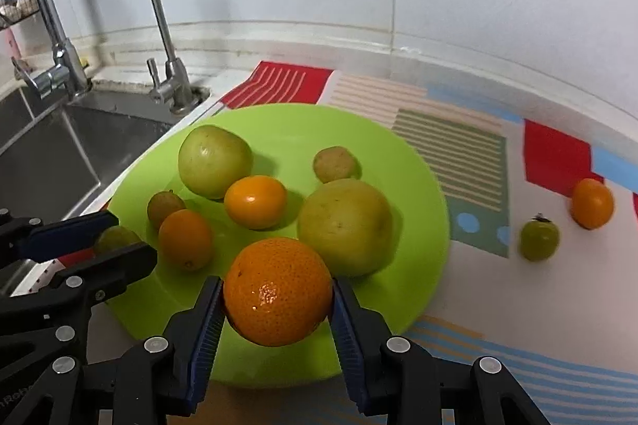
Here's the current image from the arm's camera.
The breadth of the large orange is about 4 centimetres.
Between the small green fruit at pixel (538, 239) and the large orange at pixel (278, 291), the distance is 17 centimetres.
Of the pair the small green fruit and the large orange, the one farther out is the small green fruit.
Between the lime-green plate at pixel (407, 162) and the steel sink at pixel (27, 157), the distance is 50 centimetres.
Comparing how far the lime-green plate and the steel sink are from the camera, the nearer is the lime-green plate.
